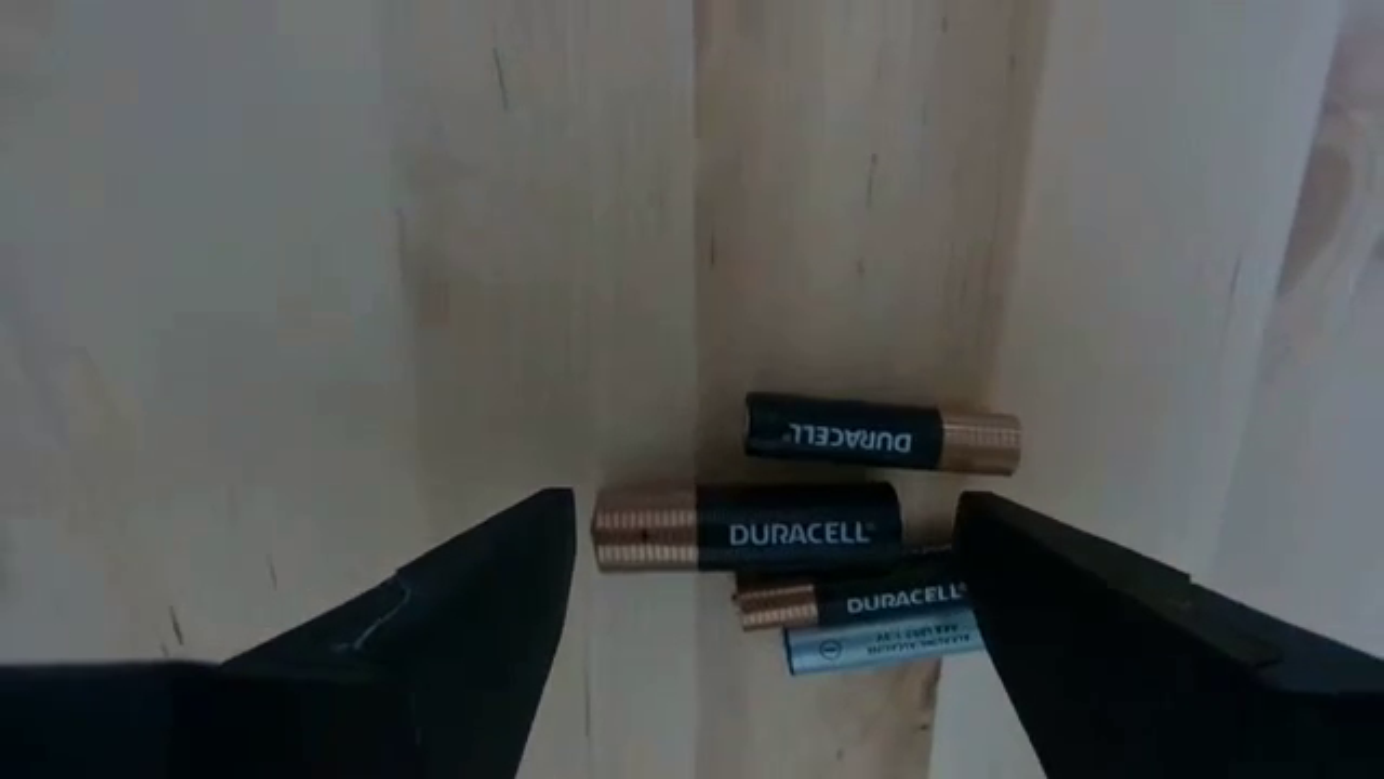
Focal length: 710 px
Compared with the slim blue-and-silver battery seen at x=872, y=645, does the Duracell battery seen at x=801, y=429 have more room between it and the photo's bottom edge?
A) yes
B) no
A

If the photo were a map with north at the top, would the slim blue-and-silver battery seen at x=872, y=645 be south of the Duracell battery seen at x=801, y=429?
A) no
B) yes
B

